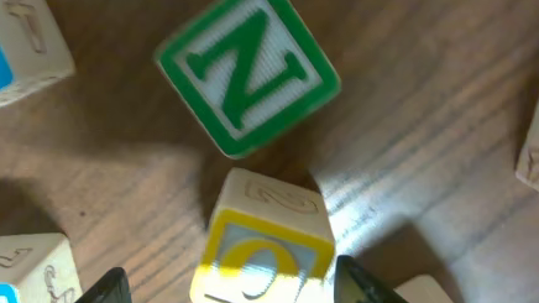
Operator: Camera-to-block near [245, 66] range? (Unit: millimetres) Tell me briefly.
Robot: Around 84 mm.
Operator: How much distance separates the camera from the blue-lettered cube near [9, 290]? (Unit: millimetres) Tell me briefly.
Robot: About 110 mm from the camera.
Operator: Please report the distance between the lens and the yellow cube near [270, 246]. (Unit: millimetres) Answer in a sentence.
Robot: The camera is 96 mm from the yellow cube near [270, 246].
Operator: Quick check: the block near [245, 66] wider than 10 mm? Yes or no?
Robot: yes
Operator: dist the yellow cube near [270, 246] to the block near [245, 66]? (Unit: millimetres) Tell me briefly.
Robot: Just about 43 mm.
